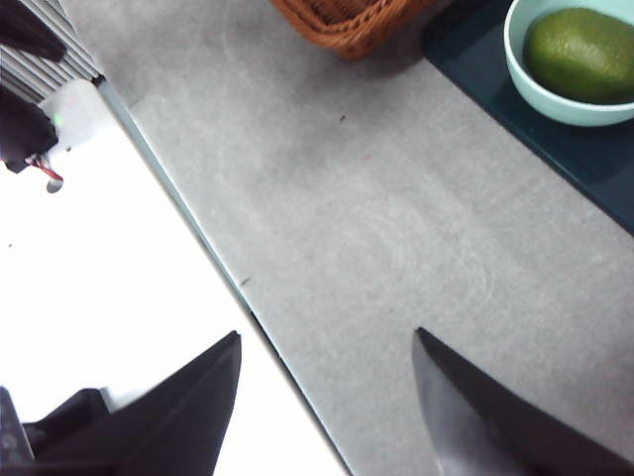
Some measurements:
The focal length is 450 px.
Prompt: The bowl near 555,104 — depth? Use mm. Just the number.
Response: 289

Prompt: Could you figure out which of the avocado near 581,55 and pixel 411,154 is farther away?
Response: pixel 411,154

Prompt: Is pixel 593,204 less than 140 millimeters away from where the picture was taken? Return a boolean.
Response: false

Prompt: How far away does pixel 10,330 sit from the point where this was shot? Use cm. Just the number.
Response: 39.3

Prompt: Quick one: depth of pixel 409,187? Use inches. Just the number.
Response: 13.6

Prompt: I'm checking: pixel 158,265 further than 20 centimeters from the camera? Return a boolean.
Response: true

